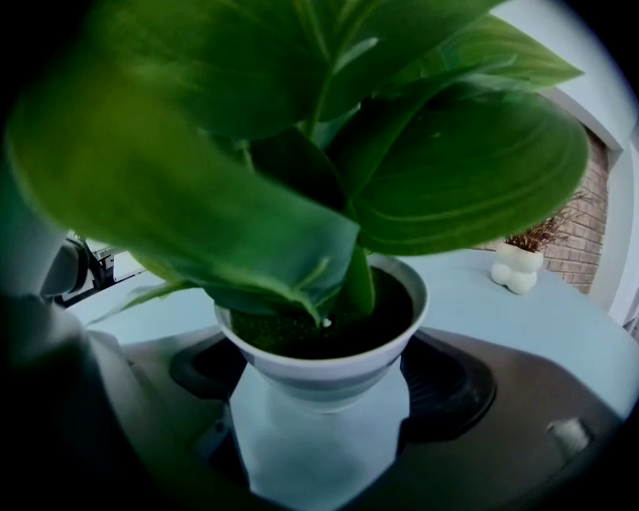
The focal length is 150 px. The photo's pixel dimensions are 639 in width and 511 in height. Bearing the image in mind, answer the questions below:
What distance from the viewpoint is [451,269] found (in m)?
0.257

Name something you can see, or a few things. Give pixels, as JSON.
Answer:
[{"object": "small white pot", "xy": [323, 365]}]

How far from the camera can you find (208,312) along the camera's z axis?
6.91 inches

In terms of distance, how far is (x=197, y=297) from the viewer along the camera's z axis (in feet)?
0.681

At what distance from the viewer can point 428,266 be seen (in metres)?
0.279
